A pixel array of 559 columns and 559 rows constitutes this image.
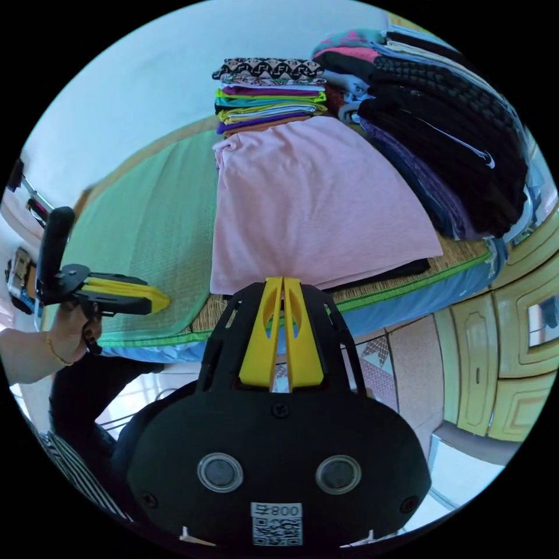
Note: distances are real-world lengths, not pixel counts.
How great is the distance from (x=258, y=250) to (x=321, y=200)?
0.509ft

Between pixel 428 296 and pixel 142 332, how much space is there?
676 mm

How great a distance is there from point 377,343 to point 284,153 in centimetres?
117.7

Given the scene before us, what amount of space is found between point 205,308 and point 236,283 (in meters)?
0.106

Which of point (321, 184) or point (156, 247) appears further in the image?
point (156, 247)

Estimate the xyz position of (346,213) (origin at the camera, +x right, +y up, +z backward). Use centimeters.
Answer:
(11.5, 12.9, -26.8)

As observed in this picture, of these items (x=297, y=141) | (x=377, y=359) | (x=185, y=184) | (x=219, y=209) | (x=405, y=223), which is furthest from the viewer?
(x=377, y=359)

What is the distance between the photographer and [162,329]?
0.987 ft

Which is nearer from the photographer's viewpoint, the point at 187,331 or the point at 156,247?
the point at 187,331

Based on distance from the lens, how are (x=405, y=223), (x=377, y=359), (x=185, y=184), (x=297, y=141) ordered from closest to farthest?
(x=405, y=223), (x=297, y=141), (x=185, y=184), (x=377, y=359)

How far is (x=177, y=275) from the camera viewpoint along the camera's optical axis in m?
0.342

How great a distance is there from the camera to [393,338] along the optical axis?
97.8 centimetres

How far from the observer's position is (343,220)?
0.876 feet

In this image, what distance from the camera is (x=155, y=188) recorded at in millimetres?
488

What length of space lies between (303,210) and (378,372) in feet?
3.855

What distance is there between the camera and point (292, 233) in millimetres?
277

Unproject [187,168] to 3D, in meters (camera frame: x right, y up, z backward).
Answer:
(-0.387, 0.471, -0.497)

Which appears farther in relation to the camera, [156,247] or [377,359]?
[377,359]

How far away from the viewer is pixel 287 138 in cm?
37.1

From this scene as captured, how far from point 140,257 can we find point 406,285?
2.265 feet

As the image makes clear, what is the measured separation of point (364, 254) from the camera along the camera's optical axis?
0.249 meters

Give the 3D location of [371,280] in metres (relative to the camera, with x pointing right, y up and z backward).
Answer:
(0.161, 0.008, -0.272)

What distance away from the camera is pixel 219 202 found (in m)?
0.299
